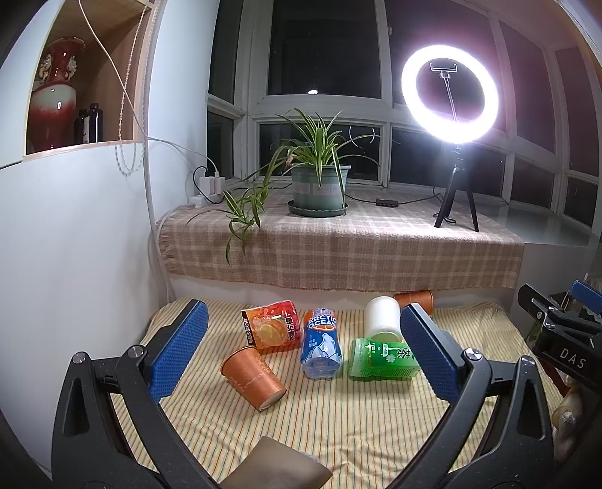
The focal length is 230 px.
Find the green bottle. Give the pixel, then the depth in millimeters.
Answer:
(382, 359), 302 millimeters

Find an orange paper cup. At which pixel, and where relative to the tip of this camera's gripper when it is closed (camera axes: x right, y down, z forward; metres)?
(253, 377), offset (-0.066, 0.155, 0.140)

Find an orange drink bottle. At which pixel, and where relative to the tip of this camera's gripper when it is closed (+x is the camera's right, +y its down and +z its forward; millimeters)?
[273,327], offset (-47, 113, 232)

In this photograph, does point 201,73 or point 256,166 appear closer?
point 201,73

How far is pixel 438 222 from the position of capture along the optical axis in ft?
1.531

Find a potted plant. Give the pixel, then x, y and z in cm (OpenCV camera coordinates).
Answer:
(320, 188), at (4.1, -11.0, 50.4)

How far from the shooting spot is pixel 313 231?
44.3cm

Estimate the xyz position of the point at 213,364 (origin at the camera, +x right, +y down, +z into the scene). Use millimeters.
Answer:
(-154, 219, 340)

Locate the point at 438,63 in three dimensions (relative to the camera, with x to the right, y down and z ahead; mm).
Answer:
(331, -422, 365)

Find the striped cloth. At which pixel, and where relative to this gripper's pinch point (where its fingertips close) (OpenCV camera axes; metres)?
(339, 421), offset (0.053, 0.224, 0.118)

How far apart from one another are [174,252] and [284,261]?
267 mm

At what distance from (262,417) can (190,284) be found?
0.368 meters

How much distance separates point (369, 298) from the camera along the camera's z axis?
48.0 cm

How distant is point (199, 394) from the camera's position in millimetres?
275

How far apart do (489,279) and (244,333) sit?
0.588 metres

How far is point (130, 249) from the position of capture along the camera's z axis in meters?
0.402

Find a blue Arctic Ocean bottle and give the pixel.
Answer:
(321, 348)

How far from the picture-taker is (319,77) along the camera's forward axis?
969 millimetres

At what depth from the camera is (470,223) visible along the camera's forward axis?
50.8 centimetres

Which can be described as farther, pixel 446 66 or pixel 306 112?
pixel 306 112

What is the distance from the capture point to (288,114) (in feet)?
3.347

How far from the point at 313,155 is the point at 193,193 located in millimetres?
391
